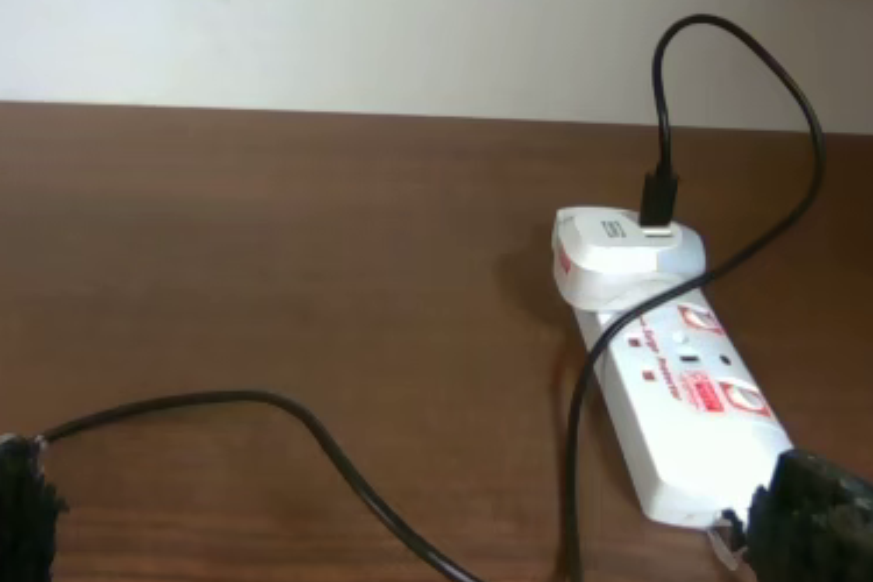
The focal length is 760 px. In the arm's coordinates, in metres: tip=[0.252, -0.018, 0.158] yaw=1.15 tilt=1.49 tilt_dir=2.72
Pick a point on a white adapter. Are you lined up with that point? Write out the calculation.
White adapter: pixel (704, 438)
Where the gripper would land if lowered vertically: below the image
Offset right in the image ≈ 0.122 m
Offset up in the image ≈ 0.152 m
Image right, in the arm's axes = (cos(yaw), sin(yaw)) = (cos(1.15), sin(1.15)) = (0.408, 0.913)
Image up, in the arm's axes = (-sin(yaw), cos(yaw)) = (-0.913, 0.408)
Move = offset right × image right + offset up × image up = 0.122 × (0.408, 0.913) + 0.152 × (-0.913, 0.408) = (-0.089, 0.173) m
New position = tip + move = (0.252, -0.018) + (-0.089, 0.173) = (0.163, 0.155) m
Distance to move = √((-0.089)² + 0.173²) = 0.195 m
Lined up (within 0.02 m)? 0.195 ≥ 0.02, so no
